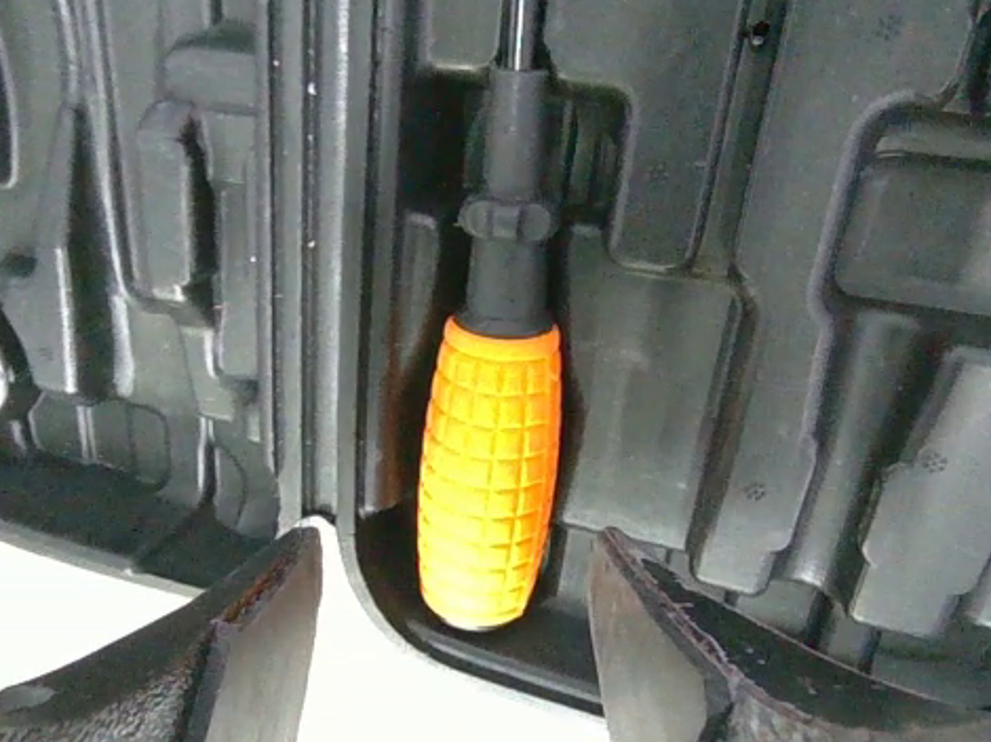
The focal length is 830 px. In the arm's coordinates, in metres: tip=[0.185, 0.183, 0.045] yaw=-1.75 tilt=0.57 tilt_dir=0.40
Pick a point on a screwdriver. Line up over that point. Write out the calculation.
Screwdriver: pixel (494, 416)
Where the gripper would land: (467, 524)
Gap right in the picture ≈ 0.004 m
Gap up in the picture ≈ 0.022 m
Picture right, in the arm's axes = (cos(yaw), sin(yaw)) = (cos(-1.75), sin(-1.75)) = (-0.178, -0.984)
Picture up, in the arm's axes = (-sin(yaw), cos(yaw)) = (0.984, -0.178)
Move = gap right × picture right + gap up × picture up = 0.004 × (-0.178, -0.984) + 0.022 × (0.984, -0.178) = (0.021, -0.008) m
New position = tip + move = (0.185, 0.183) + (0.021, -0.008) = (0.206, 0.175) m
Distance to move = √(0.021² + (-0.008)²) = 0.022 m
Lined up to begin with (within 0.02 m)? 0.022 ≥ 0.02, so no
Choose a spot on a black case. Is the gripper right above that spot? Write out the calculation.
Black case: pixel (123, 247)
Where the gripper would land: (467, 524)
Gap right in the picture ≈ -0.089 m
Gap up in the picture ≈ 0.044 m
Picture right, in the arm's axes = (cos(yaw), sin(yaw)) = (cos(-1.75), sin(-1.75)) = (-0.178, -0.984)
Picture up, in the arm's axes = (-sin(yaw), cos(yaw)) = (0.984, -0.178)
Move = gap right × picture right + gap up × picture up = -0.089 × (-0.178, -0.984) + 0.044 × (0.984, -0.178) = (0.059, 0.080) m
New position = tip + move = (0.185, 0.183) + (0.059, 0.080) = (0.244, 0.263) m
Distance to move = √(0.059² + 0.080²) = 0.099 m
Lined up (within 0.02 m)? 0.099 ≥ 0.02, so no
